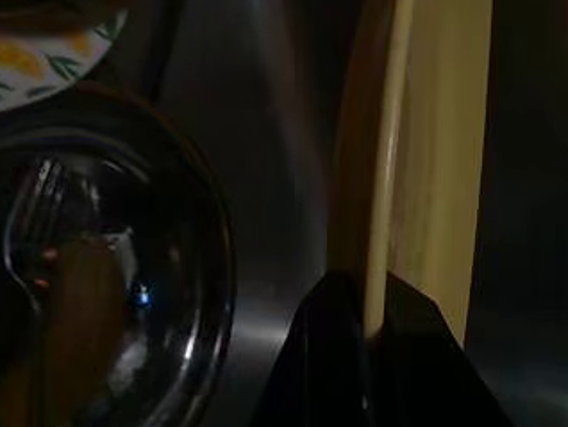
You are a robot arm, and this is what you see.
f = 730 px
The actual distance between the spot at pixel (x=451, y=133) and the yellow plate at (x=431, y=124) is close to 0.018 metres.
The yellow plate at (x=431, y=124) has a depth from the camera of 0.208 metres.
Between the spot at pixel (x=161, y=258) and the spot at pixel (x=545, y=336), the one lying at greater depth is the spot at pixel (x=545, y=336).
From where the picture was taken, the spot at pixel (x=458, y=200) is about 0.235 metres away.
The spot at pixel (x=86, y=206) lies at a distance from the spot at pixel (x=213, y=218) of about 0.060 metres.
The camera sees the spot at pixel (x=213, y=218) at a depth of 0.345 metres.
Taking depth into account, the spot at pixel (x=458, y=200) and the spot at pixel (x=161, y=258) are 0.161 metres apart.
